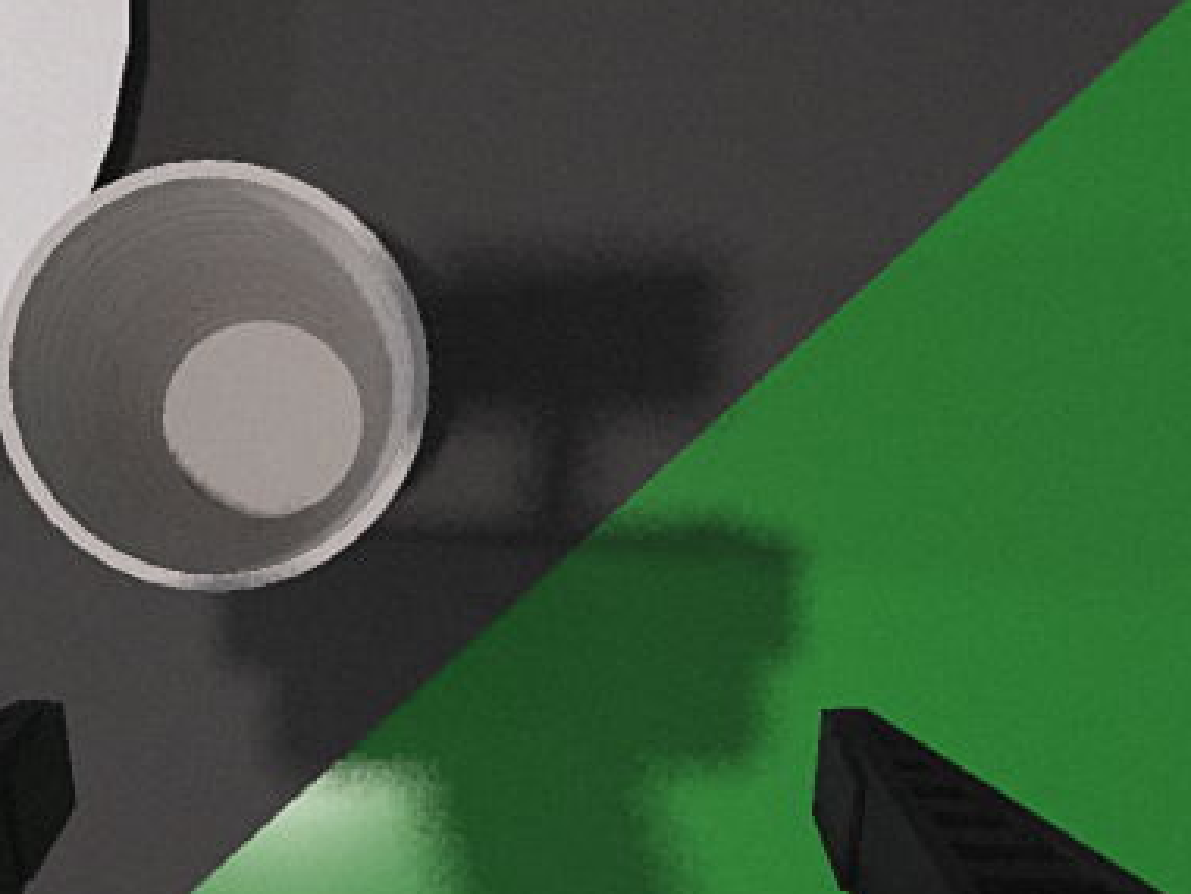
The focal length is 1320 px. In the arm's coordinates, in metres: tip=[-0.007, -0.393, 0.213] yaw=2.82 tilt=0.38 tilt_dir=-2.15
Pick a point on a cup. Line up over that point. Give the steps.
Cup: pixel (211, 374)
Where the gripper would land: (417, 634)
Gap right in the picture ≈ -0.052 m
Gap up in the picture ≈ 0.066 m
Picture right, in the arm's axes = (cos(yaw), sin(yaw)) = (cos(2.82), sin(2.82)) = (-0.949, 0.316)
Picture up, in the arm's axes = (-sin(yaw), cos(yaw)) = (-0.316, -0.949)
Move = gap right × picture right + gap up × picture up = -0.052 × (-0.949, 0.316) + 0.066 × (-0.316, -0.949) = (0.028, -0.079) m
Target = tip + move = (-0.007, -0.393) + (0.028, -0.079) = (0.021, -0.472) m
Length of the move = √(0.028² + (-0.079)²) = 0.084 m
Lined up before the move (within 0.02 m)? 0.084 ≥ 0.02, so no
